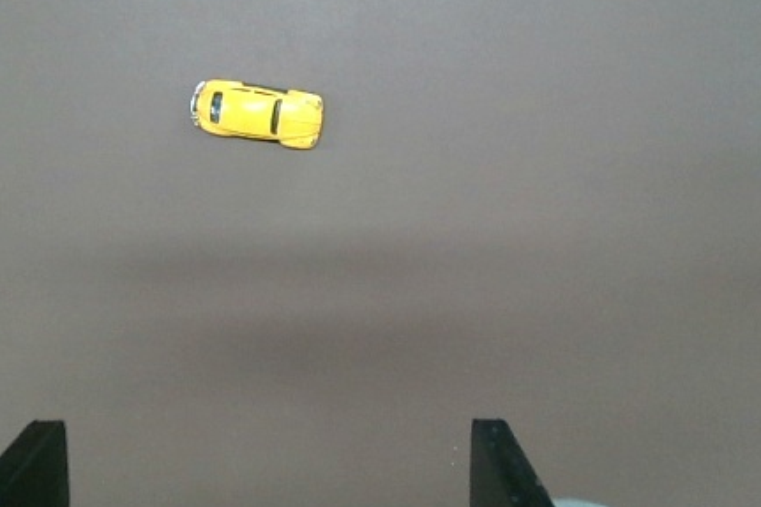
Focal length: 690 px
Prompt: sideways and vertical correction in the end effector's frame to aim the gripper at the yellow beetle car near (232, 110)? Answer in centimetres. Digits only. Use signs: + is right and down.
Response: (-5.8, -7.7)

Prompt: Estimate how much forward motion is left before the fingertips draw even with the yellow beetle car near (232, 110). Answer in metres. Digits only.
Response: 0.406

